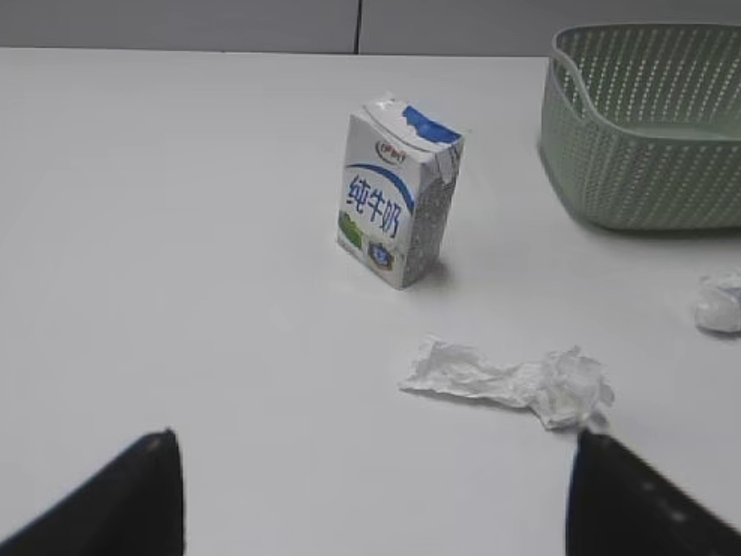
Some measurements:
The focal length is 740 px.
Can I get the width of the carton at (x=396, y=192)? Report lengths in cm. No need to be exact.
6 cm
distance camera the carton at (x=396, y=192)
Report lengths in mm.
392 mm
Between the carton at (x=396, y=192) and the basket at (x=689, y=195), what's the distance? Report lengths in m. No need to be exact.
0.21 m
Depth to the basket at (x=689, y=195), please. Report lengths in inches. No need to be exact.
19 in
